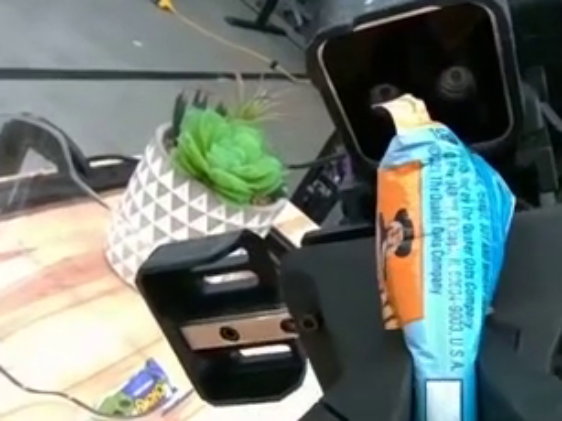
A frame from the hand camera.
Depth-wise, which is further back, the point at (172, 260) or the point at (475, 335)?
point at (172, 260)

Give the 3D distance separating the point at (302, 114) and the point at (22, 308). In mm, please. Just the number.
3623

Can you measure the point at (172, 260) to the point at (550, 280)? In mm, please. Just the number.
105

What's the z-distance of the point at (22, 308) from the camera? In mm, please. Just the number.
492

How far away from the viewer does the point at (21, 19) sit? In mm, please. Just the number.
3044

